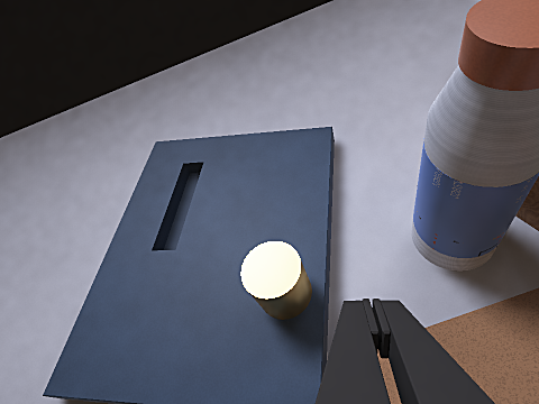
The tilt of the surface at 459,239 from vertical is 0°.
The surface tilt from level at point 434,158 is 90°.
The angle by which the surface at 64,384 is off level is 0°.
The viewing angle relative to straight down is 39°.
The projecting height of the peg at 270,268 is 0.03m.
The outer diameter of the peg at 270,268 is 0.03m.
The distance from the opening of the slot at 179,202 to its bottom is 0.01m.
